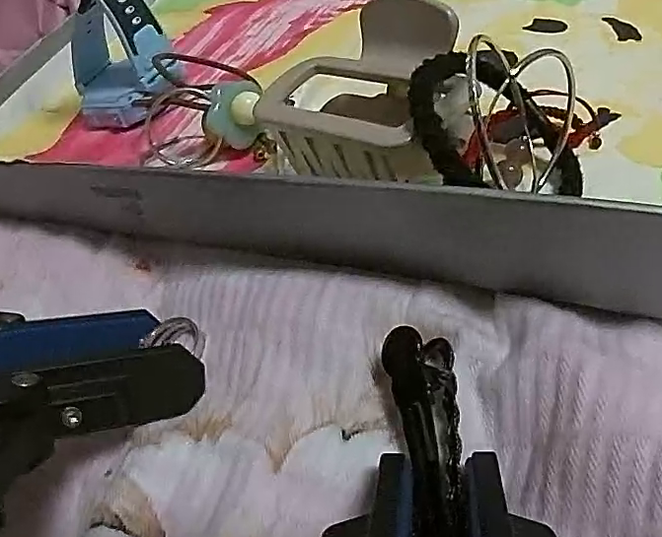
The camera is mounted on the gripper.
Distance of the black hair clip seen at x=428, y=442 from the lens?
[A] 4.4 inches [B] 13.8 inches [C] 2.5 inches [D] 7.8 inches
A
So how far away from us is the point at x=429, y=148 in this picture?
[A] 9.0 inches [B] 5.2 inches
B
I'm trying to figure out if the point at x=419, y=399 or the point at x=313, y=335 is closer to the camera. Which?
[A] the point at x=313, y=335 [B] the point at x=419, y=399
B
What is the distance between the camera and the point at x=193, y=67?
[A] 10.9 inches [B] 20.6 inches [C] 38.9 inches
A
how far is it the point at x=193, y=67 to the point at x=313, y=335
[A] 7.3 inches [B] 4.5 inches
A
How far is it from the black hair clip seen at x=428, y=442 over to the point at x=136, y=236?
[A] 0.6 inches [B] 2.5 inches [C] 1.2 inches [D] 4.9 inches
D
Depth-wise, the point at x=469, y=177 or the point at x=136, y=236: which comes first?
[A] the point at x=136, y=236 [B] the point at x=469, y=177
B
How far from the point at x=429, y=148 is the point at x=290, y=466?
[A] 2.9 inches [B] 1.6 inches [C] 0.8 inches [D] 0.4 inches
A
